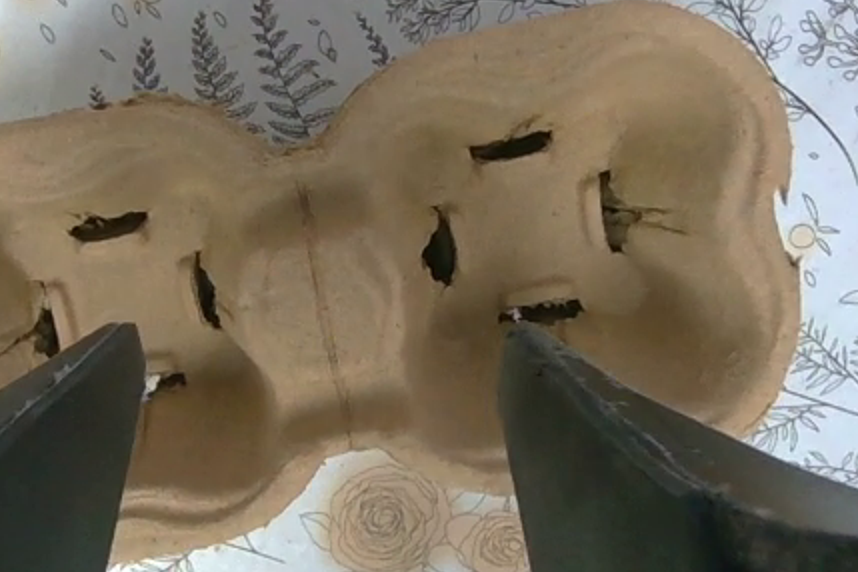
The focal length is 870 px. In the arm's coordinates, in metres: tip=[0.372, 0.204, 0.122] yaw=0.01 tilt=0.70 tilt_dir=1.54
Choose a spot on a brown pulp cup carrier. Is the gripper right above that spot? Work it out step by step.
Brown pulp cup carrier: at (539, 179)
Where the gripper would land: (310, 283)
Gap right in the image ≈ 0.060 m
Gap up in the image ≈ 0.019 m
Image right, in the arm's axes = (cos(yaw), sin(yaw)) = (cos(0.01), sin(0.01)) = (1.000, 0.010)
Image up, in the arm's axes = (-sin(yaw), cos(yaw)) = (-0.010, 1.000)
Move = gap right · image right + gap up · image up = 0.060 · (1.000, 0.010) + 0.019 · (-0.010, 1.000) = (0.060, 0.020) m
Goal = tip + move = (0.372, 0.204) + (0.060, 0.020) = (0.432, 0.224) m
Length of the move = √(0.060² + 0.020²) = 0.063 m
Lined up (within 0.02 m)? 0.063 ≥ 0.02, so no
